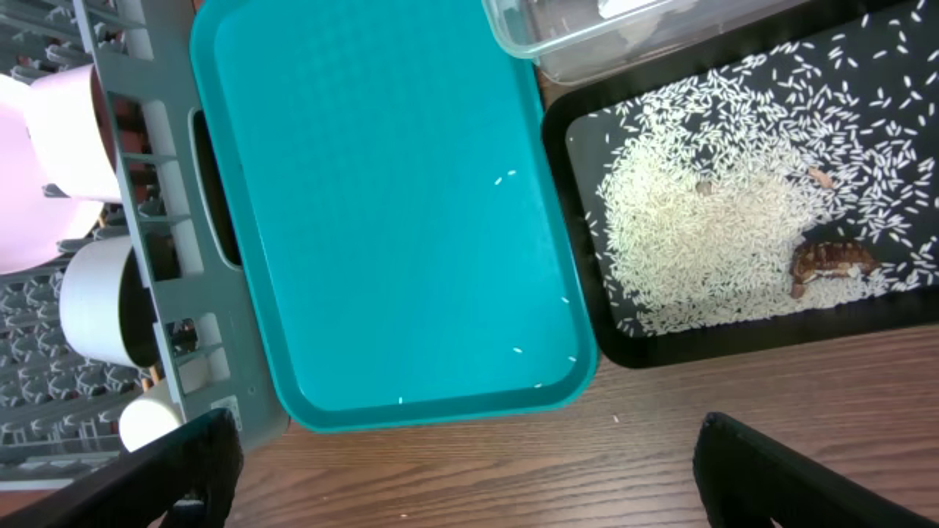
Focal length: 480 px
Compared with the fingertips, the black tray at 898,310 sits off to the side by 25.5 cm to the right.
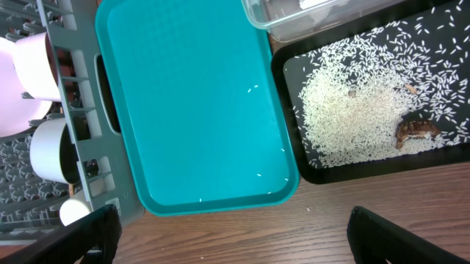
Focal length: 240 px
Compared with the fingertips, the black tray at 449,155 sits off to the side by 25.5 cm to the right.
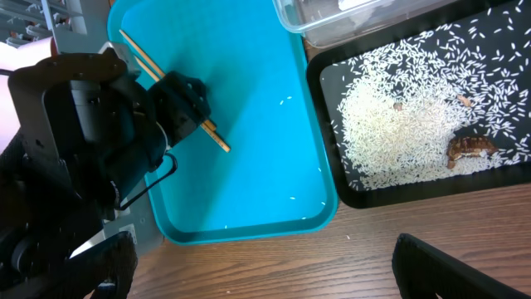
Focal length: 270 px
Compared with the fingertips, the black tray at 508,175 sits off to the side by 25.5 cm to the right.
